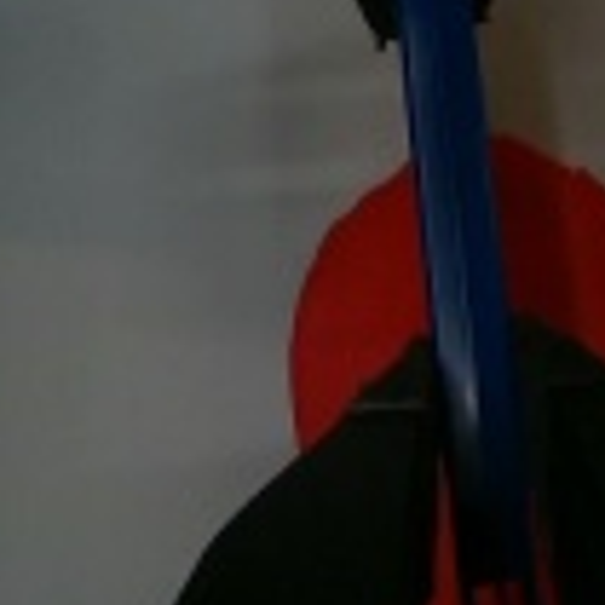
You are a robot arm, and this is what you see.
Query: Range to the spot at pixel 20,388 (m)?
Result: 0.238 m
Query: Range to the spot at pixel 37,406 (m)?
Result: 0.236 m
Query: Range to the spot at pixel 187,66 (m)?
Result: 0.257 m
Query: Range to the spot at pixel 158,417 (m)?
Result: 0.232 m
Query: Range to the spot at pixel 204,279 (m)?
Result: 0.240 m
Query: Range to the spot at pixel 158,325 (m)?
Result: 0.238 m
